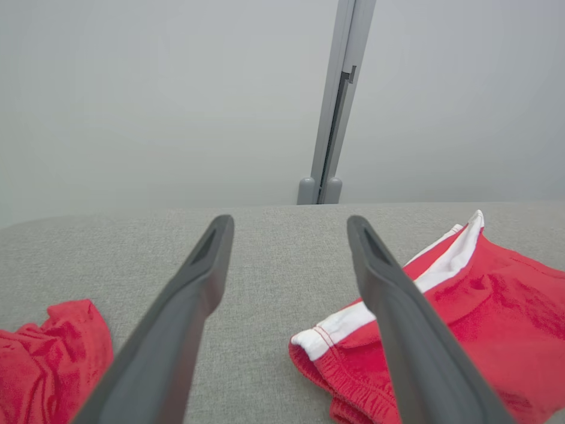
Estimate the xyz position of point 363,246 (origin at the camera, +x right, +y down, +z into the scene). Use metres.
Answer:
(0.025, 0.011, 0.089)

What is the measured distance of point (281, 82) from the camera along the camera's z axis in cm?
58.6

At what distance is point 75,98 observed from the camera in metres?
0.567

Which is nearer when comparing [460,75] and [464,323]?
[464,323]

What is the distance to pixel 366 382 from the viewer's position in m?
0.192

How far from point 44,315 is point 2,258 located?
0.128 meters

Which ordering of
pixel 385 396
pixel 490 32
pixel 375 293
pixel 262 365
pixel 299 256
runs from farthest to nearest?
pixel 490 32 > pixel 299 256 > pixel 262 365 > pixel 385 396 > pixel 375 293

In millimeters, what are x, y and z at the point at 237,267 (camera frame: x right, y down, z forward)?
(-49, 61, 326)

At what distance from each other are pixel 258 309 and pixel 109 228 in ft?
0.771

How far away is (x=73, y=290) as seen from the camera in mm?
297

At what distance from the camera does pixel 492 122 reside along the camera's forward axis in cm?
68.7

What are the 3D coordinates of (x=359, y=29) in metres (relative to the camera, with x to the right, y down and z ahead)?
(0.149, -0.352, 0.544)

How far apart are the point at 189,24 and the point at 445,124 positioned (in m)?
0.596

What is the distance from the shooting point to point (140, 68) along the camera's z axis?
546 mm

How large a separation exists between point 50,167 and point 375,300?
0.792m

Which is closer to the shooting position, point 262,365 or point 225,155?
point 262,365

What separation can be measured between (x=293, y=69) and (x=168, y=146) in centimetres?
31.3

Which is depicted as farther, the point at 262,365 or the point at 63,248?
the point at 63,248

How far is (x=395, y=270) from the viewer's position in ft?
0.260

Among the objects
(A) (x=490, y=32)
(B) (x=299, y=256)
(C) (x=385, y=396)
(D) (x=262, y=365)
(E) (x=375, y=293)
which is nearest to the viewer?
(E) (x=375, y=293)

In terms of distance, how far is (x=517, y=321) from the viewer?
24.4cm

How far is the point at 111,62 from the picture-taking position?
1.754ft

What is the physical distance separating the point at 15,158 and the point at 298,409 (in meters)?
0.758
